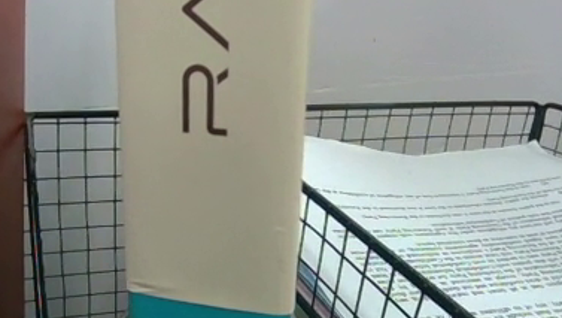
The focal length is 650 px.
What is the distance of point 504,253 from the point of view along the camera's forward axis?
0.924 ft

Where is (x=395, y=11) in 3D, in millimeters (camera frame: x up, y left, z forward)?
(108, -83, 498)

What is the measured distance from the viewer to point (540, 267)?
0.27 m

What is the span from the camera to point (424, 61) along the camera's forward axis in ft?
1.76

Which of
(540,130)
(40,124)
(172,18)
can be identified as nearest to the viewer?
(172,18)

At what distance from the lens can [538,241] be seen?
296 mm

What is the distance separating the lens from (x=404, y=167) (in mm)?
364

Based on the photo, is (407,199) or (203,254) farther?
(407,199)

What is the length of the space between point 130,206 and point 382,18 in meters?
0.44

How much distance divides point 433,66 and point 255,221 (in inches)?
19.35

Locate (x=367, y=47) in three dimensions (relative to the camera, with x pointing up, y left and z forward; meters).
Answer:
(0.081, -0.062, 0.490)

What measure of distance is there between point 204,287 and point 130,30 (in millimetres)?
31

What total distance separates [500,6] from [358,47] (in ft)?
0.53

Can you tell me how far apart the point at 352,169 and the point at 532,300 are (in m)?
0.12

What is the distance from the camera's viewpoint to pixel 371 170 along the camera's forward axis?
349 millimetres

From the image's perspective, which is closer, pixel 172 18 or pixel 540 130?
pixel 172 18

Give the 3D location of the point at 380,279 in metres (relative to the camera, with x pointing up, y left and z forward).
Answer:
(-0.044, -0.036, 0.234)

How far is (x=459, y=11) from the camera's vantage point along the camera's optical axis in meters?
0.54

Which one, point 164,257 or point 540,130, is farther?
point 540,130

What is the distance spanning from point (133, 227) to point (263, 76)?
24mm

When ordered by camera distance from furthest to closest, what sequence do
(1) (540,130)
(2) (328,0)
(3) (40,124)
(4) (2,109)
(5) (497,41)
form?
(5) (497,41)
(2) (328,0)
(1) (540,130)
(3) (40,124)
(4) (2,109)

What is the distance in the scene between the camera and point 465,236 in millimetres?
293

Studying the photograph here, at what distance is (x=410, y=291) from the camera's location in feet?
0.74
